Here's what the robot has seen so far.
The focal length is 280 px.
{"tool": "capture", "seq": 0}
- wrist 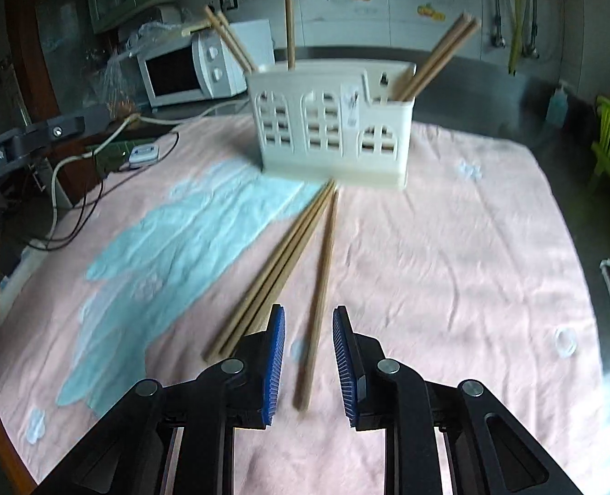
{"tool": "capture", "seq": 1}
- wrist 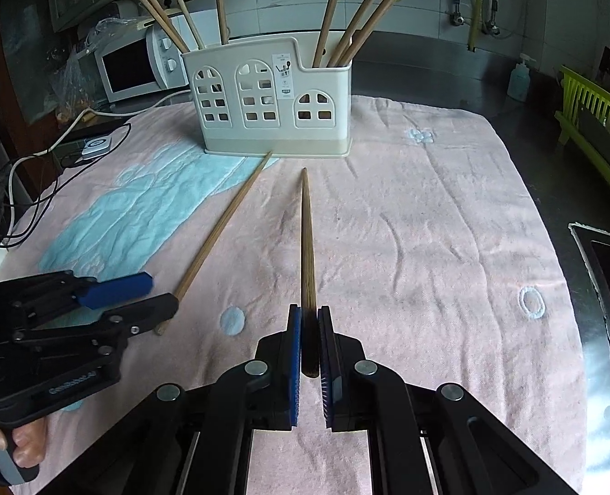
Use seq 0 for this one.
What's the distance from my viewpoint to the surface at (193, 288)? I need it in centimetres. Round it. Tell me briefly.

The surface at (193, 288) sits 25 centimeters from the camera.

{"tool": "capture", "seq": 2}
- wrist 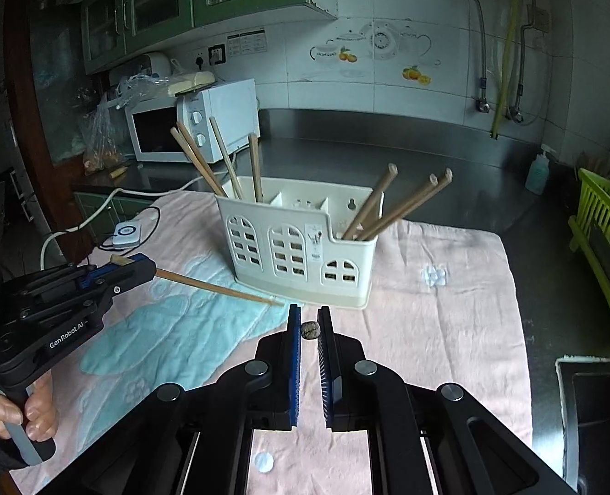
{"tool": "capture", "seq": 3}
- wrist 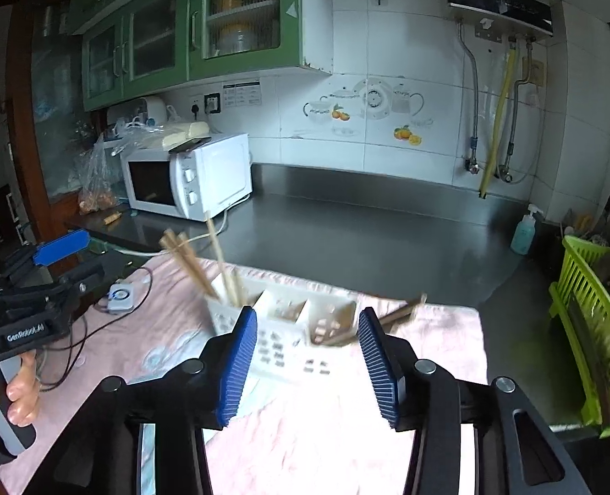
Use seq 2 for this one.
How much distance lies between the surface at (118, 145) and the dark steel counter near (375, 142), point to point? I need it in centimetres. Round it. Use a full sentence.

The distance separating the surface at (118, 145) and the dark steel counter near (375, 142) is roughly 110 centimeters.

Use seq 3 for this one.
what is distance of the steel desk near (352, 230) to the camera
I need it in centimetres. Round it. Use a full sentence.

Measured from the camera, the steel desk near (352, 230) is 86 centimeters away.

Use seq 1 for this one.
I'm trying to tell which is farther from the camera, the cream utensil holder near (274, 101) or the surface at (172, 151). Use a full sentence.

Out of the cream utensil holder near (274, 101) and the surface at (172, 151), the one further from the camera is the surface at (172, 151).

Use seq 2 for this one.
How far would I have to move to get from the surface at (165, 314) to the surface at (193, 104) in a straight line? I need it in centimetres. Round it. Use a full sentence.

Going straight from the surface at (165, 314) to the surface at (193, 104) covers 66 centimeters.

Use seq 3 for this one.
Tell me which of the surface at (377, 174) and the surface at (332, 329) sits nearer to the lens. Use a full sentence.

Comparing the surface at (377, 174) and the surface at (332, 329), the smaller distance from the camera belongs to the surface at (332, 329).

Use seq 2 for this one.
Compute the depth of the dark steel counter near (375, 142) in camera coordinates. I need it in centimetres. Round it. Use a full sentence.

The range from the camera to the dark steel counter near (375, 142) is 96 centimeters.

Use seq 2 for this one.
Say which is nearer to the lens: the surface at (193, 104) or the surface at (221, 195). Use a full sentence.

In the comparison between the surface at (193, 104) and the surface at (221, 195), the closer to the camera is the surface at (221, 195).

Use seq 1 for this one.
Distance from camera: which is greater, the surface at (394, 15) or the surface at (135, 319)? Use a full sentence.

Of the surface at (394, 15) and the surface at (135, 319), the one farther from the camera is the surface at (394, 15).

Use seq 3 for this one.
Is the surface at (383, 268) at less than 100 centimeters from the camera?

Yes

